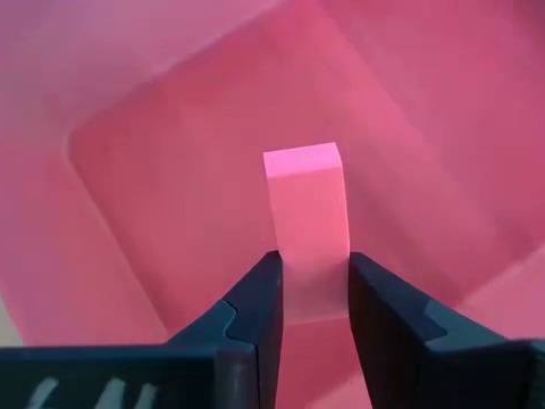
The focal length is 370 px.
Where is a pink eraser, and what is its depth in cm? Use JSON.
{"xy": [305, 182], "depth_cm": 9.2}
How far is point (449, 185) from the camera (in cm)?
17.2
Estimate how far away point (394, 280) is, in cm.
8.5
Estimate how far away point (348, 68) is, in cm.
18.0
